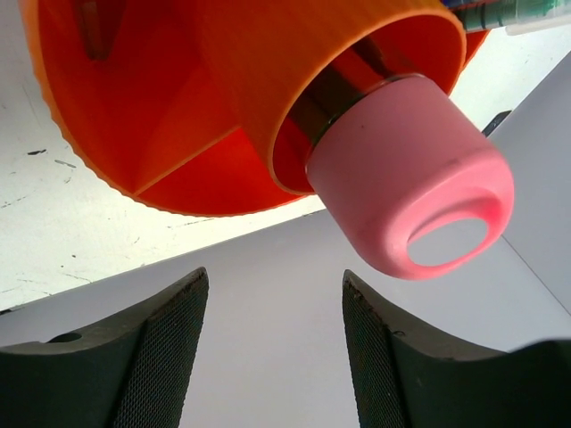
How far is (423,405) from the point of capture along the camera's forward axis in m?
0.062

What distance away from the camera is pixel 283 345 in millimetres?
389

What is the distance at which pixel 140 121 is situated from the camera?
117 millimetres

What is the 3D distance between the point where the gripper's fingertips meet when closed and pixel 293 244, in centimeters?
30.6

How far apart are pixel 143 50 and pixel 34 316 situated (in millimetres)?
307

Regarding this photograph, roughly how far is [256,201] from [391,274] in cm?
8.2

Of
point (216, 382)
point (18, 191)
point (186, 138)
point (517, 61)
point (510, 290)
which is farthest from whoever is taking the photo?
point (510, 290)

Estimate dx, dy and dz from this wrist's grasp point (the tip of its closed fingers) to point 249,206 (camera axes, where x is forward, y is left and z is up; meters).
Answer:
(0.001, 0.009, 0.022)

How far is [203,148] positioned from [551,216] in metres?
0.576

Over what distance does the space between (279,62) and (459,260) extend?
60 mm

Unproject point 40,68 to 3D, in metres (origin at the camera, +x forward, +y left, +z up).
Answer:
(0.069, 0.049, 0.030)

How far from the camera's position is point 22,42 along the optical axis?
0.143m

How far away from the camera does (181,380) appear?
0.115 meters

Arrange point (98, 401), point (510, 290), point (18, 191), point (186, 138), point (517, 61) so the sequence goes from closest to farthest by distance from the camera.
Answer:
1. point (98, 401)
2. point (186, 138)
3. point (18, 191)
4. point (517, 61)
5. point (510, 290)

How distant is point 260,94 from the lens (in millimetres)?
80

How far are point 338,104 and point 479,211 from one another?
0.042 meters

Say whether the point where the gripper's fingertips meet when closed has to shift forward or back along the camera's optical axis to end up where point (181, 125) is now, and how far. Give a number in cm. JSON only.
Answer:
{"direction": "back", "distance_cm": 3.8}

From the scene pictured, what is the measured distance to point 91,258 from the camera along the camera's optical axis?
265 millimetres

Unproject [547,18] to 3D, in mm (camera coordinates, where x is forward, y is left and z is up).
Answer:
(107, -81, 62)

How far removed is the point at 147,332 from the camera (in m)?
0.086

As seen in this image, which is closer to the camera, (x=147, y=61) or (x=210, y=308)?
(x=147, y=61)

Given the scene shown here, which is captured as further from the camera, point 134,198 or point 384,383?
point 134,198

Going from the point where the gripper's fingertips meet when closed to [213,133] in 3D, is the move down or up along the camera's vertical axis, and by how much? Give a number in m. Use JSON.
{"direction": "up", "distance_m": 0.043}

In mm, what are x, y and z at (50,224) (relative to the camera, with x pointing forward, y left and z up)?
(220, 149, -3)

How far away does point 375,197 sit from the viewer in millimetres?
74

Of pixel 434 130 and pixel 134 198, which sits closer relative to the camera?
pixel 434 130
